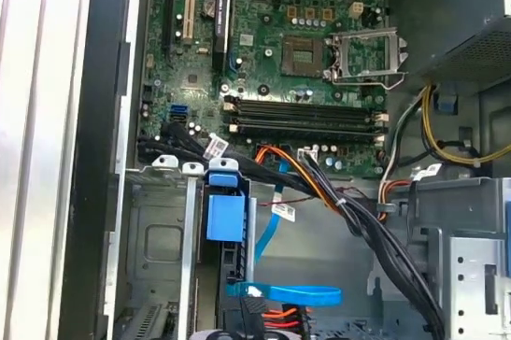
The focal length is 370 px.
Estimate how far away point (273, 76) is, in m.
0.37
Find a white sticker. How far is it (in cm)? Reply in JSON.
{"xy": [216, 148], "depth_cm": 29.3}
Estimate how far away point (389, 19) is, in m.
0.39
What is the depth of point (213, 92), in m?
0.37
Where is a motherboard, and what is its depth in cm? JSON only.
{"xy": [245, 17], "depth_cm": 37.8}
